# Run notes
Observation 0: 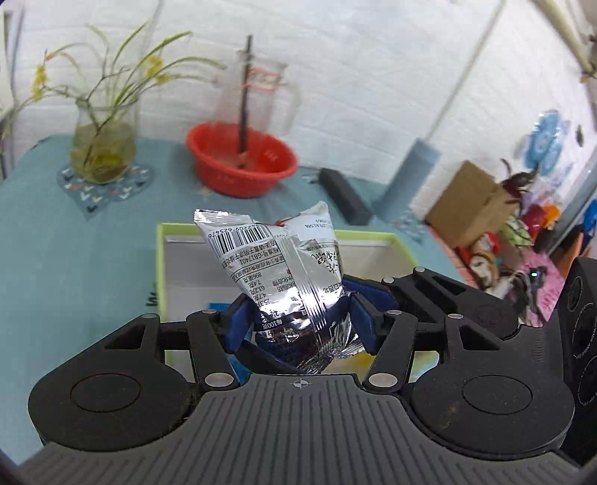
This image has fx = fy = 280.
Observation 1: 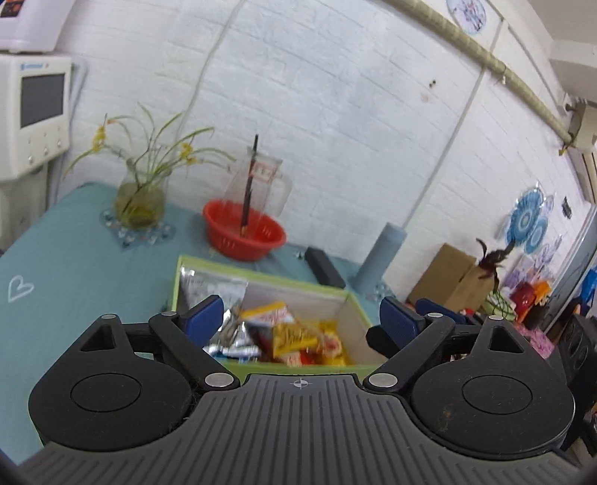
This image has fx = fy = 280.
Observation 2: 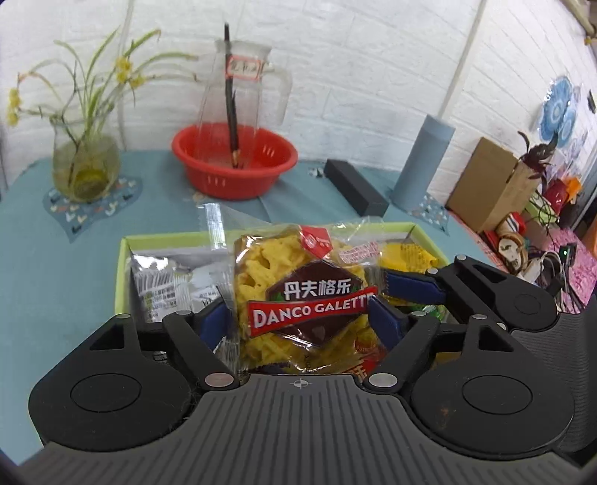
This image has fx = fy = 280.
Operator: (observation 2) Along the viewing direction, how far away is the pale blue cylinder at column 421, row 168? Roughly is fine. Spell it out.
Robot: Eighteen inches.
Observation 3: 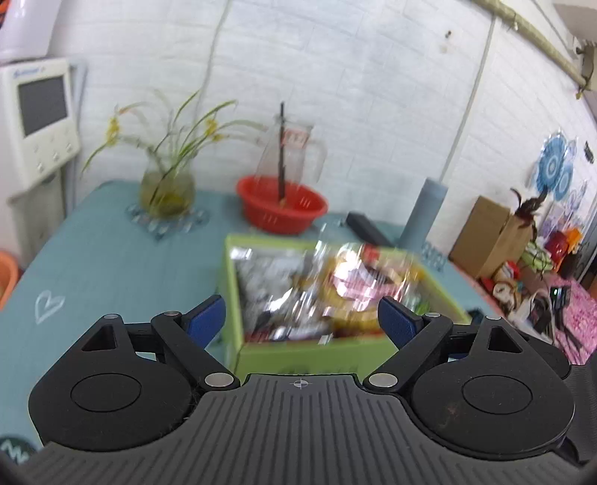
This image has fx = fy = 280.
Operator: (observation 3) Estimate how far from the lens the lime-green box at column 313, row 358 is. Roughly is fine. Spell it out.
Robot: Nine inches.
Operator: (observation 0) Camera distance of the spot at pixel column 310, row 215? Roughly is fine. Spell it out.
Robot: Six inches.
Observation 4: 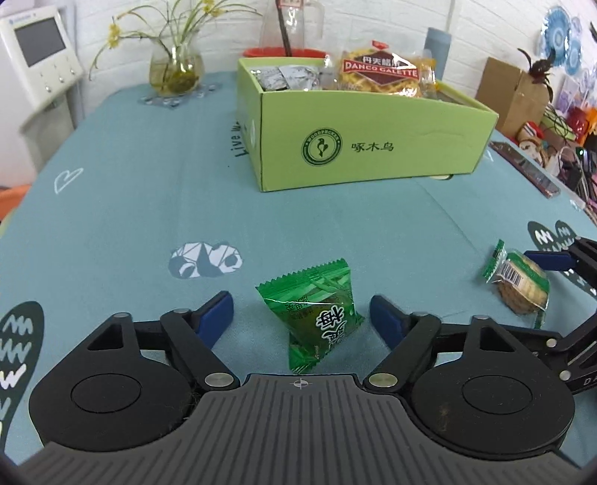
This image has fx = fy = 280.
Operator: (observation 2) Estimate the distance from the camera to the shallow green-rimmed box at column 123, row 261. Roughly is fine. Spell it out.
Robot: Six inches.
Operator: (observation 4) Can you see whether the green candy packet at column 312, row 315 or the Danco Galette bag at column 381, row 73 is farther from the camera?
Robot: The Danco Galette bag.
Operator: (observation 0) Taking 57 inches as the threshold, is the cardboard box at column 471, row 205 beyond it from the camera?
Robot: No.
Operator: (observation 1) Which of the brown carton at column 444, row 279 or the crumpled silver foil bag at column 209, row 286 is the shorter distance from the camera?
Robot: The crumpled silver foil bag.
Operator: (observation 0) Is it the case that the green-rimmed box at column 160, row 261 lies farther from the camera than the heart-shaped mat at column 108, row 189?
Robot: No.
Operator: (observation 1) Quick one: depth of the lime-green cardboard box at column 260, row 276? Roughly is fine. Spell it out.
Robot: Fifteen inches.
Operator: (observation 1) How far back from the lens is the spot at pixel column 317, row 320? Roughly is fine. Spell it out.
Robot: Eighteen inches.
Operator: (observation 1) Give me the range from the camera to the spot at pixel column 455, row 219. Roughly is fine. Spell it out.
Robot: Thirty-five inches.
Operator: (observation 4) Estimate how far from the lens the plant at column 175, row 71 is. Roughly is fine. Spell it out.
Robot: Sixteen inches.
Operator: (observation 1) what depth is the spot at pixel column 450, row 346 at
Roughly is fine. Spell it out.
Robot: Three inches.
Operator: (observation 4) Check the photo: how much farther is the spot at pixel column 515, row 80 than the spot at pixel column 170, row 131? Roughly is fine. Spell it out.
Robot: Ten inches.
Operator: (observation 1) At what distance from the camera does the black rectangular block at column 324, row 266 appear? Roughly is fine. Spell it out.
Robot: Twenty-six inches.
